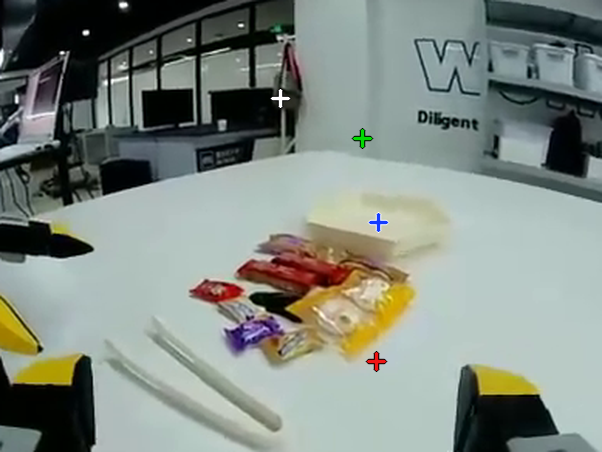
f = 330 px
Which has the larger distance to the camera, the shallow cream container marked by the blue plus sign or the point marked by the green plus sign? point marked by the green plus sign
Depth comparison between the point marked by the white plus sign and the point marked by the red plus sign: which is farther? point marked by the white plus sign
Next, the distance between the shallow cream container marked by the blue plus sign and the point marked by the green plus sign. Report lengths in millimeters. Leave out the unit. 2260
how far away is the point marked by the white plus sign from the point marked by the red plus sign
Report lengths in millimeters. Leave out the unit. 2745
